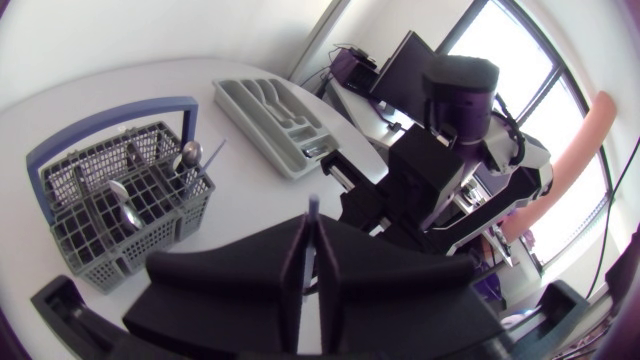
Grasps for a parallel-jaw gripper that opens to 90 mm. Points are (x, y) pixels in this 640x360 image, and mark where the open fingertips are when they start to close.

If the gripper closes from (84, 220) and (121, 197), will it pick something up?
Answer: No

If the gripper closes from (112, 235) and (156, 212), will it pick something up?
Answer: Yes

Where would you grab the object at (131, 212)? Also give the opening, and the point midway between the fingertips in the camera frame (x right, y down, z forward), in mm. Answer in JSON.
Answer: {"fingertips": [[117, 224], [146, 214]], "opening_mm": 38, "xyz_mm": [-185, 59, 177]}

